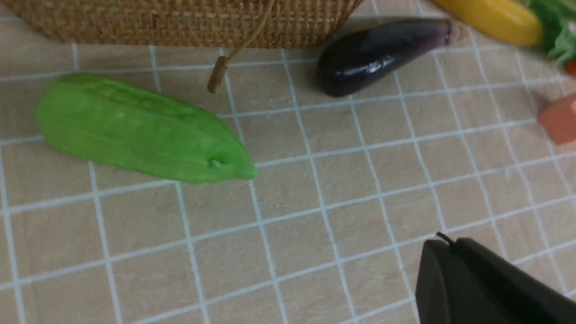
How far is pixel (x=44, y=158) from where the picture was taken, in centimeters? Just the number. 24.8
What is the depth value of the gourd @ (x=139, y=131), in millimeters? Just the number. 227
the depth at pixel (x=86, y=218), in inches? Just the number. 9.7
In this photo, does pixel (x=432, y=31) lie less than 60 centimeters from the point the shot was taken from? yes
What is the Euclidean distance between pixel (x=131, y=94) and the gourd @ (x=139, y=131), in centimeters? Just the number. 2.4
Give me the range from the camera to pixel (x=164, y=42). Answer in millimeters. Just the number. 286
